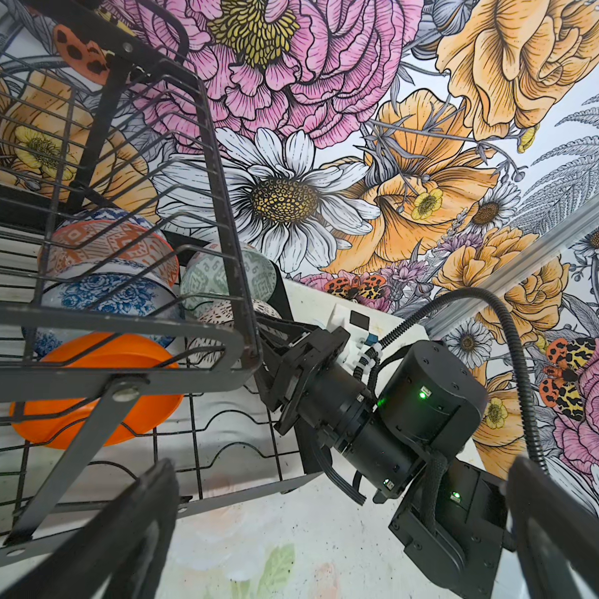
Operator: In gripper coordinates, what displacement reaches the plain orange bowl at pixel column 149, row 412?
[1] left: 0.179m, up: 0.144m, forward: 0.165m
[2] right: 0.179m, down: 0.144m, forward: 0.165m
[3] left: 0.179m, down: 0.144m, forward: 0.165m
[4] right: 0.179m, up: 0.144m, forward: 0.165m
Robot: 3
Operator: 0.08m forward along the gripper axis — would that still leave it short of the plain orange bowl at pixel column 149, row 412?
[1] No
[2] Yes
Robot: 2
